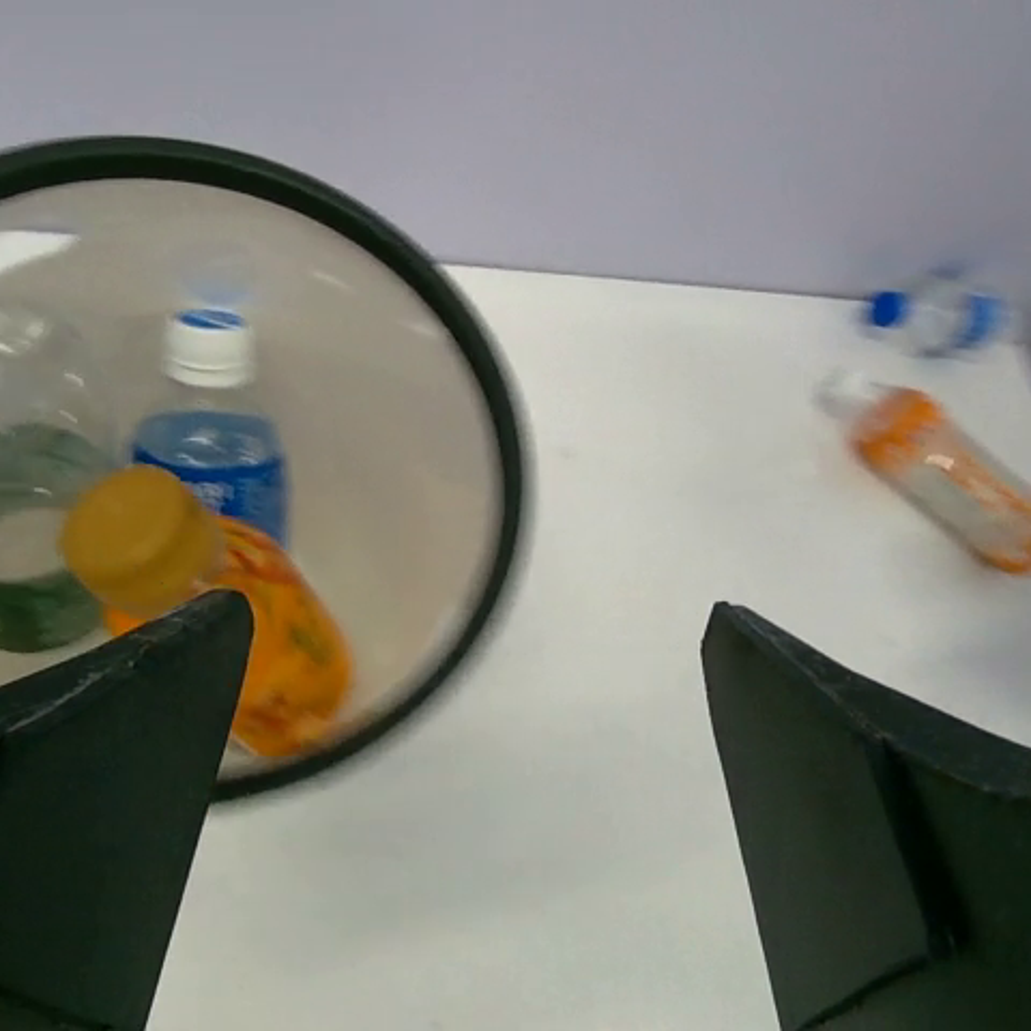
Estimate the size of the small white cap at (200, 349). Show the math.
Physical size ≈ 3.1 cm
Edges: (164, 349), (252, 349)
Size in pixels = 252 − 164 = 88 px
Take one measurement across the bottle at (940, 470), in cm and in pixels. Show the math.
Physical size ≈ 6.1 cm
Edges: (914, 502), (968, 438)
Size in pixels = √((968 − 914)² + (502 − 438)²) = 84 px
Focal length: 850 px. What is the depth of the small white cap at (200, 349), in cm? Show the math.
Distance from the camera = focal length × physical size / size in pixels = 850 × 3.1 / 88 = 29.9 cm
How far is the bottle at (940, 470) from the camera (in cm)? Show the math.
Distance from the camera = focal length × physical size / size in pixels = 850 × 6.1 / 84 = 61.7 cm
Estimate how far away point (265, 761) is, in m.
0.21
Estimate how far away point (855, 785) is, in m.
0.09
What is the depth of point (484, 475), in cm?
26.9
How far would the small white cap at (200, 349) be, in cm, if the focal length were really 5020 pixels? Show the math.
Distance from the camera = focal length × physical size / size in pixels = 5020 × 3.1 / 88 = 176.8 cm
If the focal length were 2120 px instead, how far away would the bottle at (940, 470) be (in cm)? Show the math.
Distance from the camera = focal length × physical size / size in pixels = 2120 × 6.1 / 84 = 154.0 cm
